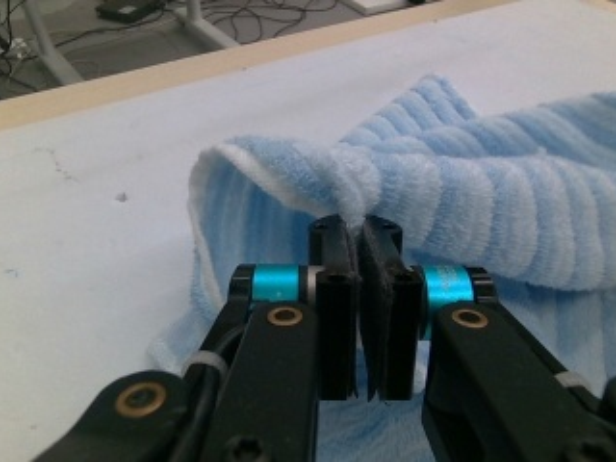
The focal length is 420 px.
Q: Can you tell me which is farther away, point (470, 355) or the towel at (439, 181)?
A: towel at (439, 181)
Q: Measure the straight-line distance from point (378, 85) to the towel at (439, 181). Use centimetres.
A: 19.1
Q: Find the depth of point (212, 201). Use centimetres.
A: 13.2
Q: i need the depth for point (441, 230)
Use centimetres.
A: 13.9
